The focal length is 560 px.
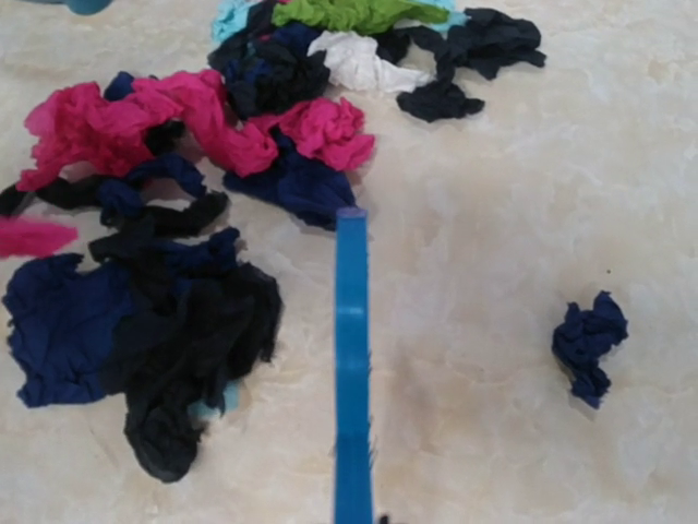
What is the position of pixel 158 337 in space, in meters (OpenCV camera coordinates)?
(-0.085, 0.035, 0.246)

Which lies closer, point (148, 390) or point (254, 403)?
point (148, 390)

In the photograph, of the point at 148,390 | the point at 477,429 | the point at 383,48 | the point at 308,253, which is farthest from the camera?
the point at 383,48

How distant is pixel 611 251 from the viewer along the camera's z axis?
29.9 centimetres

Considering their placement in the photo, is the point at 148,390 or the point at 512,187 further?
the point at 512,187

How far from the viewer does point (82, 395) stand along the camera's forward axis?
0.28 metres

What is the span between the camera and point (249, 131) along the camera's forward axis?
0.996 feet

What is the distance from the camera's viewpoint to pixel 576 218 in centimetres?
30.6

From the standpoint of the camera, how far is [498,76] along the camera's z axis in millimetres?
340

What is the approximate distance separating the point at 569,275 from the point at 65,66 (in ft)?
1.17

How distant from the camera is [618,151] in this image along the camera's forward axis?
32.1cm

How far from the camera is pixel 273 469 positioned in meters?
0.27

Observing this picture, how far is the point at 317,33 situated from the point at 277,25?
25mm

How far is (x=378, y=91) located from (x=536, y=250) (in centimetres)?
13.6

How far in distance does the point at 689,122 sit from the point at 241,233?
29.7cm

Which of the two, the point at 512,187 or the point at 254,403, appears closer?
the point at 254,403

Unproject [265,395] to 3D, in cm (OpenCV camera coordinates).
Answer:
(-4.0, 6.8, 27.8)

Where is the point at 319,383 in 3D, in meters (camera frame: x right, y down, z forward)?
(-0.013, 0.062, 0.279)

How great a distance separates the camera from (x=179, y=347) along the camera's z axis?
25.0cm

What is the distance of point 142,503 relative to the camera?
260 mm

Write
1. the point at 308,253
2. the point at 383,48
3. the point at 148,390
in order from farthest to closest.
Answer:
the point at 383,48 > the point at 308,253 > the point at 148,390

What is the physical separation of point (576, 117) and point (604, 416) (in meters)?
0.18

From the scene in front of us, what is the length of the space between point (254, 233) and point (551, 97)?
204mm
